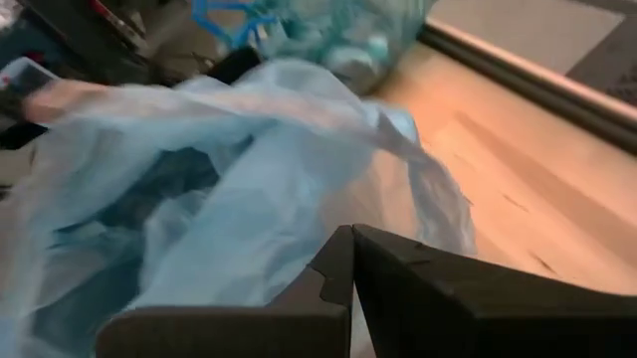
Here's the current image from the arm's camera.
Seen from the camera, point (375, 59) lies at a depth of 42 cm.
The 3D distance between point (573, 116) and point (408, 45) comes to 22 cm.
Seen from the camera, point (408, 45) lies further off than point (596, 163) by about 14 cm.
